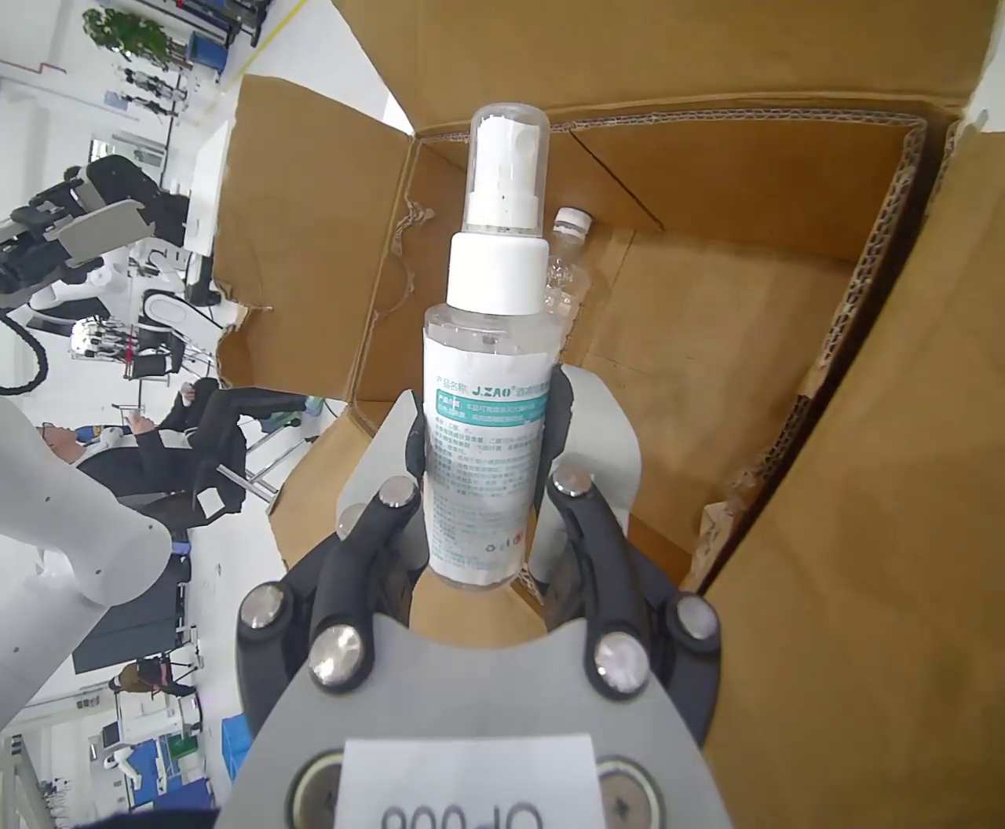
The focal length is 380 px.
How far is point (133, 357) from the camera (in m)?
3.017
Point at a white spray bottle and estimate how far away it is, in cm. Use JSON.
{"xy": [491, 378], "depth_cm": 10.2}
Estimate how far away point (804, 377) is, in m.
0.229
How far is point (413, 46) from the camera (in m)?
0.203
